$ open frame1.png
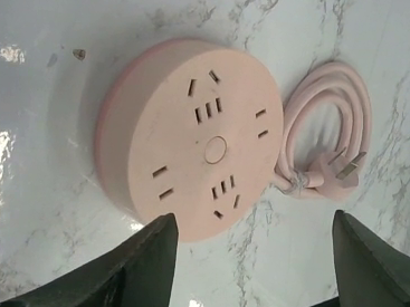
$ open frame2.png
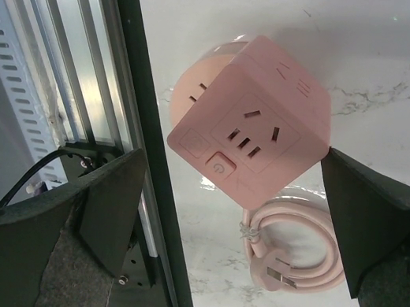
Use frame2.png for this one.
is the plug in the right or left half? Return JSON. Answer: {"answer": "right"}
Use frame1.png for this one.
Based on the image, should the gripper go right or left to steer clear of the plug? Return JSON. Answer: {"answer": "left"}
